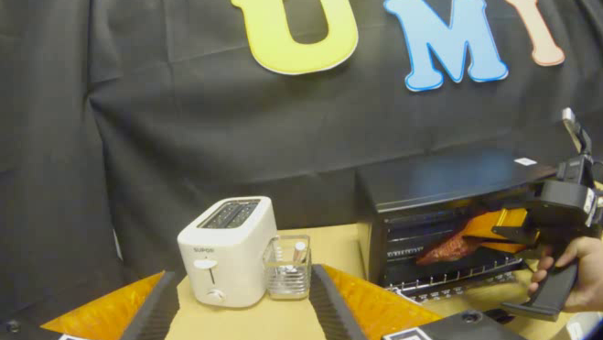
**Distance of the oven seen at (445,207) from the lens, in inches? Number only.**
15.4

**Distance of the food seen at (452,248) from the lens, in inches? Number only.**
16.6

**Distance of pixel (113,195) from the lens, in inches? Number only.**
30.7

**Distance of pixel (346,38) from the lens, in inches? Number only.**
28.4

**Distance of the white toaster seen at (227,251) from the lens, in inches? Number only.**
17.1

